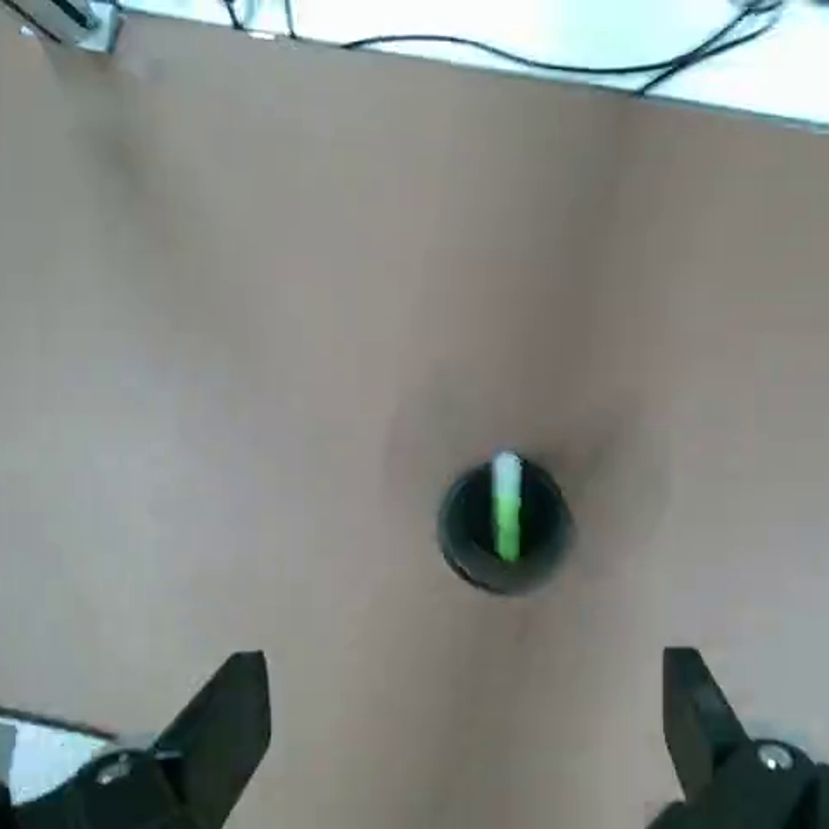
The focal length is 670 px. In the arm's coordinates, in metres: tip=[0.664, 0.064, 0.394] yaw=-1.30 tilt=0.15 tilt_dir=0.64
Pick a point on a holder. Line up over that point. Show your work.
Holder: pixel (543, 525)
Where the gripper would land: (525, 503)
Offset right in the image ≈ 0.013 m
Offset up in the image ≈ -0.015 m
Image right, in the arm's axes = (cos(yaw), sin(yaw)) = (cos(-1.30), sin(-1.30)) = (0.267, -0.964)
Image up, in the arm's axes = (-sin(yaw), cos(yaw)) = (0.964, 0.267)
Move = offset right × image right + offset up × image up = 0.013 × (0.267, -0.964) + (-0.015) × (0.964, 0.267) = (-0.011, -0.017) m
Target = tip + move = (0.664, 0.064) + (-0.011, -0.017) = (0.653, 0.047) m
Distance to move = √((-0.011)² + (-0.017)²) = 0.02025 m
Lined up already (within 0.02 m)? 0.02025 ≥ 0.02, so no
